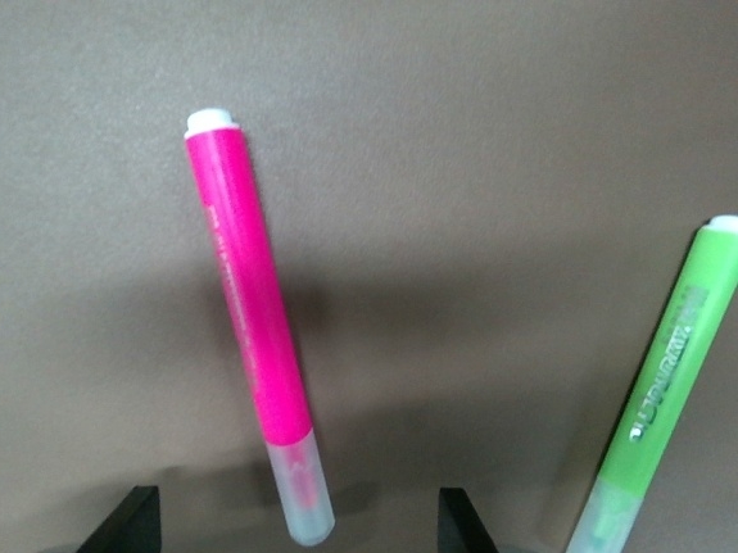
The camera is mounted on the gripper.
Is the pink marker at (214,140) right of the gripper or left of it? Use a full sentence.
Compared with the jaws, the pink marker at (214,140) is off to the left.

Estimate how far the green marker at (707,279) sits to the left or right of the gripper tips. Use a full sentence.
The side-to-side move that centers the gripper on the green marker at (707,279) is 5.0 inches right.

